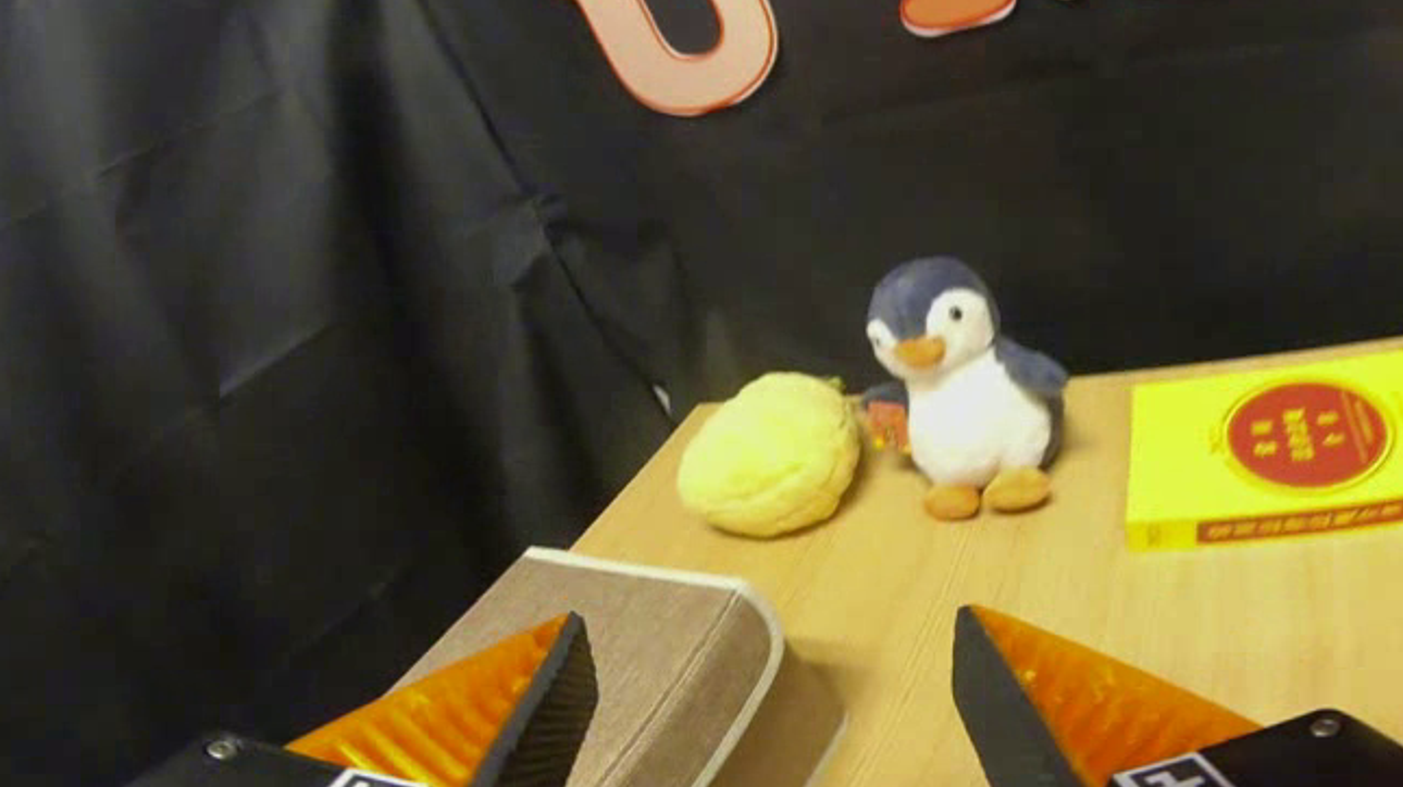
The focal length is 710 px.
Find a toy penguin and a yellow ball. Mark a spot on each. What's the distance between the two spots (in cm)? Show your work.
Toy penguin: pixel (962, 388), depth ≈ 53.5 cm
Yellow ball: pixel (768, 453), depth ≈ 57.9 cm
Difference across the image ≈ 16.2 cm
Depth difference = 57.9 - 53.5 = 4.4 cm
Distance = sqrt(difference across the image^2 + depth difference^2) = sqrt(16.2^2 + 4.4^2) = 16.8 cm
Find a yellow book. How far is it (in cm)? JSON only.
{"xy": [1293, 446], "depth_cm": 40.9}
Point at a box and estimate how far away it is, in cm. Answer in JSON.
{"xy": [631, 727], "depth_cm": 27.6}
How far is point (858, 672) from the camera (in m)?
0.442
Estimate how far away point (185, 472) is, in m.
0.692
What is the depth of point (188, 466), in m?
0.696
